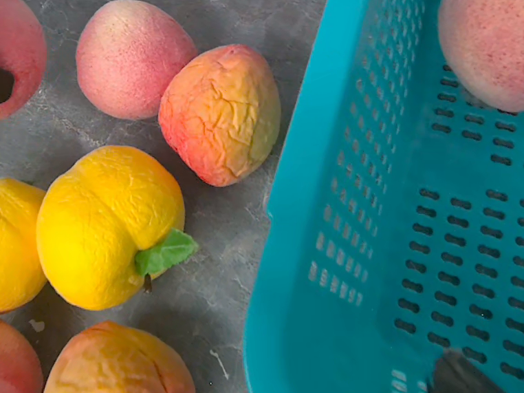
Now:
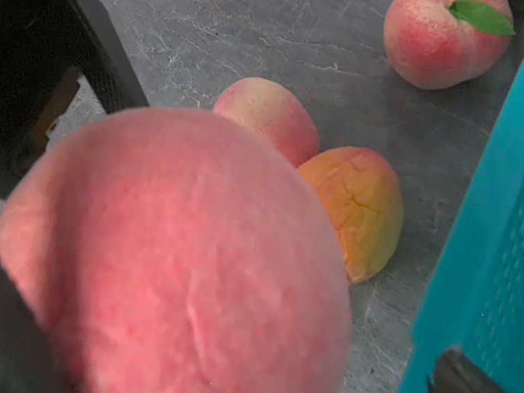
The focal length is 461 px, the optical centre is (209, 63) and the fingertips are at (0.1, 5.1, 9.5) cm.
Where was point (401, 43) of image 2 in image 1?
out of view
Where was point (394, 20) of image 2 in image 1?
out of view
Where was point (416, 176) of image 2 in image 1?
[295, 60]
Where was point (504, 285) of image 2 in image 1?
[362, 140]
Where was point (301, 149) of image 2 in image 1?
[172, 61]
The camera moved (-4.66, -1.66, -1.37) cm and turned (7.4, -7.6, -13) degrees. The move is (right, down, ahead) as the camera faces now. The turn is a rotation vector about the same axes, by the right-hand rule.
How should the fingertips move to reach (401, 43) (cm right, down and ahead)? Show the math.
Match in image 1: out of view, so can't triangulate
Depth by eye ≈ 31.0 cm
Right of the camera = (x - centre x) × depth / focal length = (401 - 209) × 31.0 / 461 = 12.9 cm
Down from the camera = (y - centre y) × depth / focal length = (43 - 63) × 31.0 / 461 = -1.3 cm
From the fingertips = (right, down, depth) - fingertips = (12.9, -1.3, 31.0) - (0.1, 5.1, 9.5) = (12.8, -6.4, 21.5) cm
Between the fingers? no
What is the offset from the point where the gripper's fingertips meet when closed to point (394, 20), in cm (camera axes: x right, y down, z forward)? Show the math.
Match in image 1: out of view, so can't triangulate
Depth by eye ≈ 31.7 cm
Right of the camera ≈ 12.8 cm
Down from the camera ≈ -2.8 cm
From the fingertips = (right, down, depth) - fingertips = (12.8, -2.8, 31.7) - (0.1, 5.1, 9.5) = (12.7, -7.9, 22.2) cm
Between the fingers? no
